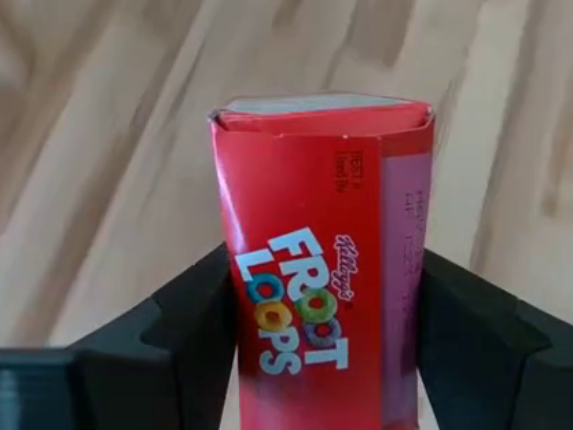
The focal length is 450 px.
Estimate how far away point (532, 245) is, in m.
0.307
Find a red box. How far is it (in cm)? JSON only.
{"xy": [324, 155], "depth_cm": 7.9}
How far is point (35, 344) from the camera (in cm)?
22.5
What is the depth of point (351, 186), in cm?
8.0
